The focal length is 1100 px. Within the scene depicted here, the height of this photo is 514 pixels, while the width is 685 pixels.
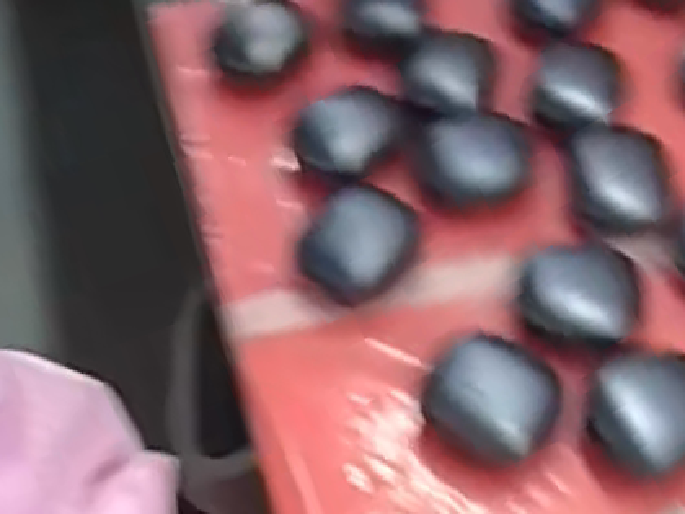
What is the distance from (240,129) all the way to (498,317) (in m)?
0.177

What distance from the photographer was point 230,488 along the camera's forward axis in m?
0.908

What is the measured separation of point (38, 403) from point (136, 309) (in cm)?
226.3

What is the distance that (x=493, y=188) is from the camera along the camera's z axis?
51.6cm

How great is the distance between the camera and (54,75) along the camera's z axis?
213.7 centimetres

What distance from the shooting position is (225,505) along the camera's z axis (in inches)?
35.94

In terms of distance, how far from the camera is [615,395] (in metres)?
0.438

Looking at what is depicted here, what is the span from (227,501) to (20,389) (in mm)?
554

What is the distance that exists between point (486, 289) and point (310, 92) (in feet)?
0.494

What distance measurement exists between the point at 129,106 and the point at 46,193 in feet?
0.988

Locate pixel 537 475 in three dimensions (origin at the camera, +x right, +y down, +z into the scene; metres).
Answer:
(0.079, 0.089, 0.447)

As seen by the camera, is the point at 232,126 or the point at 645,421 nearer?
the point at 645,421

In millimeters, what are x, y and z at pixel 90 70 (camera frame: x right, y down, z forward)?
(-479, -355, 2131)

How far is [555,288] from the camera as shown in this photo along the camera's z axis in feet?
1.537

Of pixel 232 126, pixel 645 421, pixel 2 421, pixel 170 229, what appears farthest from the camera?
pixel 170 229

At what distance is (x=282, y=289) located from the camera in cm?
50.3

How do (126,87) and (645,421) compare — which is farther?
(126,87)

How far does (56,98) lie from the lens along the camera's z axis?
2.184 meters

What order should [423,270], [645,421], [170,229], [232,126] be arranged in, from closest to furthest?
[645,421] → [423,270] → [232,126] → [170,229]

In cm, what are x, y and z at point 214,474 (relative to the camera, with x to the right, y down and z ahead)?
(-10.3, 17.6, 90.8)

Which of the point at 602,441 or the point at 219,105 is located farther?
the point at 219,105

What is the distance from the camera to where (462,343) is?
44.8cm

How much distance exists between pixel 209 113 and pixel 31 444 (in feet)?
0.793
